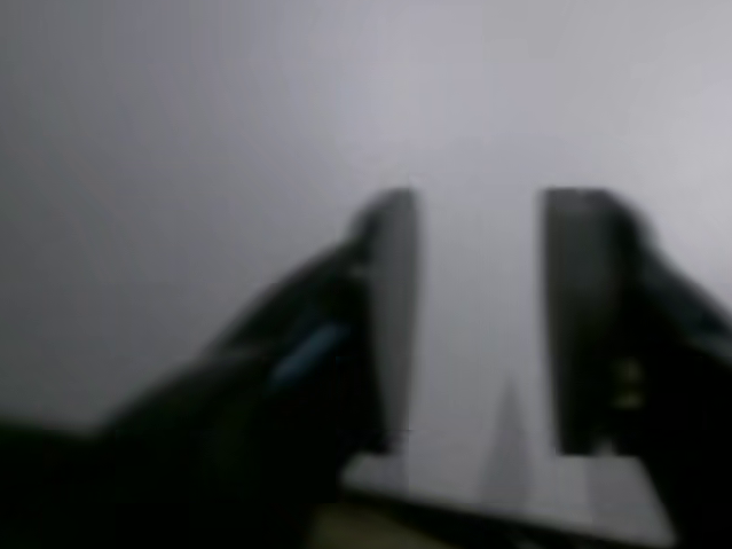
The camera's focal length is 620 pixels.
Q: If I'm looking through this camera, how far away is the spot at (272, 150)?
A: It's roughly 23.6 centimeters from the lens.
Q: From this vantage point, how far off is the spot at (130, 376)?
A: It's about 24.0 centimeters away.
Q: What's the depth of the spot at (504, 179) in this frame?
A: Maybe 22.0 centimeters.
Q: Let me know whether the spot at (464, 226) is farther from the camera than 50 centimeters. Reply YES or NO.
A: NO
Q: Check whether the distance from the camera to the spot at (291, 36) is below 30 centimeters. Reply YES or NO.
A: YES
